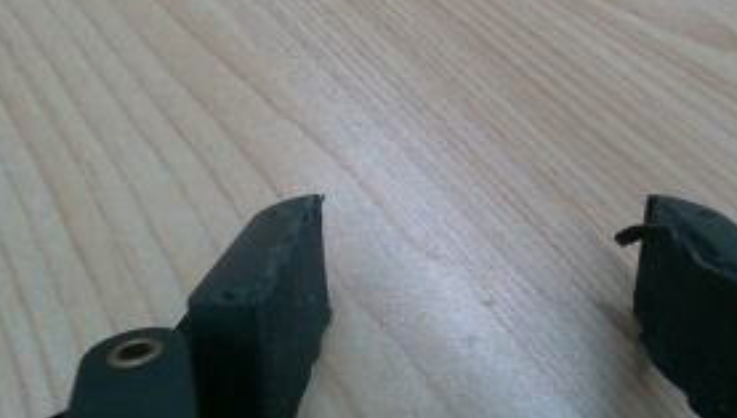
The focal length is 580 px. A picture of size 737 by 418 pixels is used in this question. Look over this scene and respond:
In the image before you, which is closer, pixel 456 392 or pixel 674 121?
pixel 456 392

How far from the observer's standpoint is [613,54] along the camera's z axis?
0.442 ft

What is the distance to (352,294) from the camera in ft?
0.364

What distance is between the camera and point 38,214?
12.7 cm

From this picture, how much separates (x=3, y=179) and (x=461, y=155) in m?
0.098

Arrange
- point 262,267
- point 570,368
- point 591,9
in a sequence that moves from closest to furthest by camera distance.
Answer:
point 262,267 < point 570,368 < point 591,9

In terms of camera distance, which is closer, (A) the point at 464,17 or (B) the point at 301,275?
(B) the point at 301,275

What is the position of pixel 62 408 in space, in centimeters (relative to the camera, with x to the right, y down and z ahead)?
(-5.2, 3.4, 10.6)

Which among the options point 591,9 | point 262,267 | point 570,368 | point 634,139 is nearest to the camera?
point 262,267

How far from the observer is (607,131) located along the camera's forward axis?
123 mm

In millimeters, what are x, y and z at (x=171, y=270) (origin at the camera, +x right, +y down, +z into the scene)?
(-38, 12, 117)

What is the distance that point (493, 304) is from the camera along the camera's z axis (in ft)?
0.350

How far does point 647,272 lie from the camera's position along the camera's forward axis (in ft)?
0.277

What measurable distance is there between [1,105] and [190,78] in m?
0.043

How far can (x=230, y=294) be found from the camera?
67 millimetres

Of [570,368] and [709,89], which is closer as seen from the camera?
[570,368]

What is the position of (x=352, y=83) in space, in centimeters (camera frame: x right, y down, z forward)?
(-0.3, -2.9, 13.7)

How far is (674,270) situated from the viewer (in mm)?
77

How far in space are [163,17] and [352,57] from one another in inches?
2.03

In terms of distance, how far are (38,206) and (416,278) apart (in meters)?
0.081

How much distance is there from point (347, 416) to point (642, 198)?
0.238 ft

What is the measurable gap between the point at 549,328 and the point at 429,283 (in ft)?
0.078

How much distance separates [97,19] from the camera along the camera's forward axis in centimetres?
15.6
